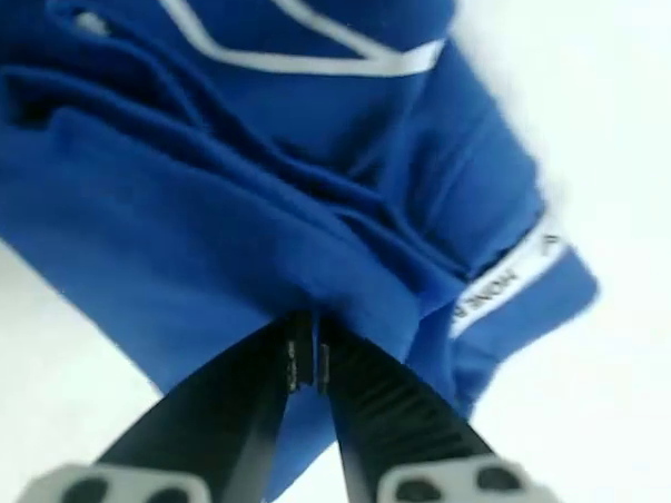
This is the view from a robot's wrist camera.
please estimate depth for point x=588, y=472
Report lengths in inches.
7.0 in

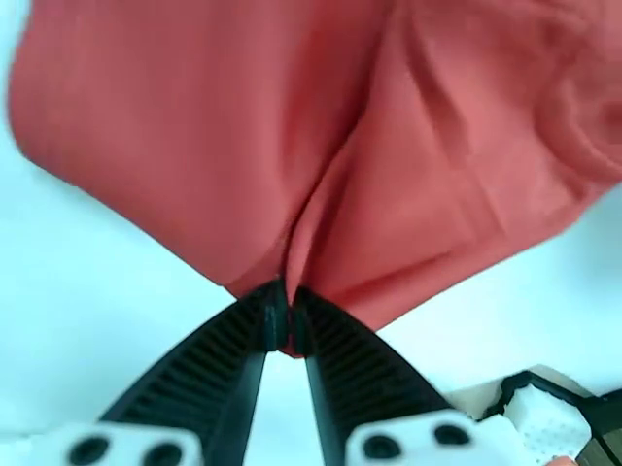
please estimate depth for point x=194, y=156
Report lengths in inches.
5.9 in

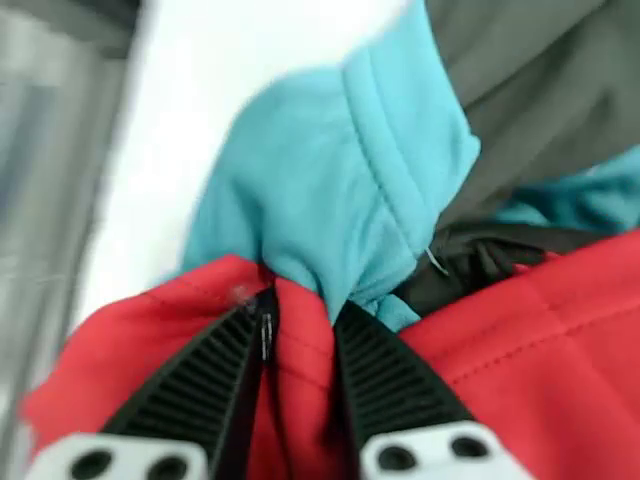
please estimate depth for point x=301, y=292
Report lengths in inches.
4.8 in

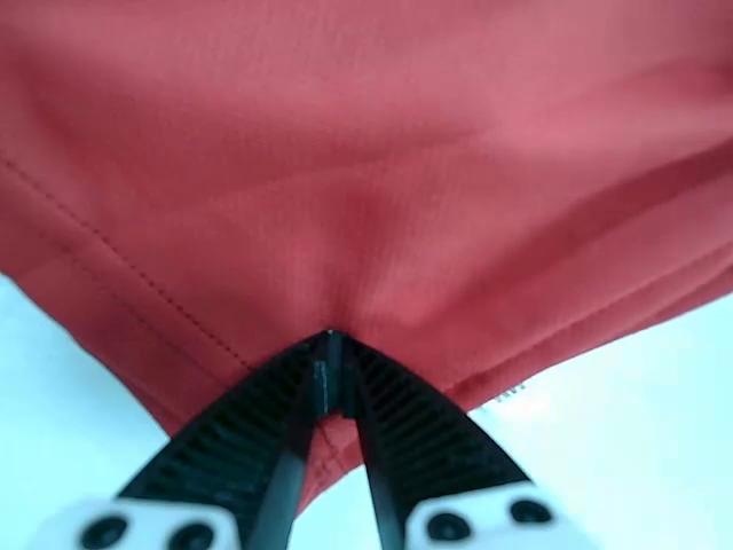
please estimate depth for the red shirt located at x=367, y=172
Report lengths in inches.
4.8 in

